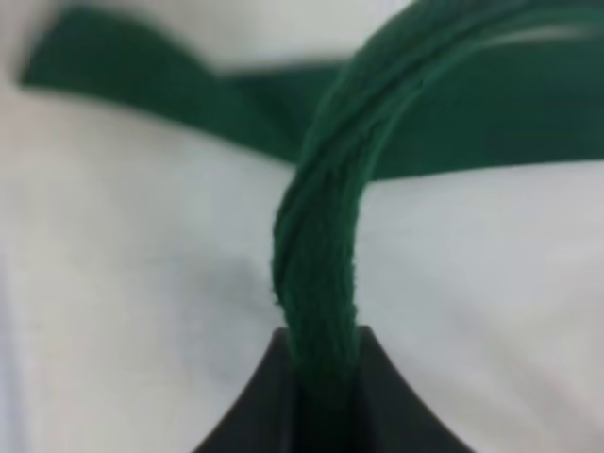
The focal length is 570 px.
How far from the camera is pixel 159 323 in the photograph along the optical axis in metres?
0.200

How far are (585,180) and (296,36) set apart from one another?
4.16 inches

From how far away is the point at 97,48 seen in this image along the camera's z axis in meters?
0.176

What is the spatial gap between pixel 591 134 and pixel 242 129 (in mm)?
111

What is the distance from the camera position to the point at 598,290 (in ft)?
0.647

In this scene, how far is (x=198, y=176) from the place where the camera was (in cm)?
19.0

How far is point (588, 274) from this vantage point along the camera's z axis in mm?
196

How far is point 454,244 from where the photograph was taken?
19.5cm

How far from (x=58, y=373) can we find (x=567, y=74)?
0.649 ft

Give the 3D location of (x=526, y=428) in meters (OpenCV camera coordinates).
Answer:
(0.080, 0.073, 0.207)

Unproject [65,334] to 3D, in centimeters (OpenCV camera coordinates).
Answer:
(-8.2, 3.9, 20.2)

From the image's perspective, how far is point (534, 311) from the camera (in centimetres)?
19.9

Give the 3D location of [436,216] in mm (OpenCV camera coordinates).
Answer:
(45, -2, 193)

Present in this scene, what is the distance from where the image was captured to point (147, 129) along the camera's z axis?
0.615 ft

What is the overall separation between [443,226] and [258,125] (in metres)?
0.070

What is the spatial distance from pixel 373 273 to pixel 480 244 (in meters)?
0.037

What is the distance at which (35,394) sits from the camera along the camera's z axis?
20.7 cm

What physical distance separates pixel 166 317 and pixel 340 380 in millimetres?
117
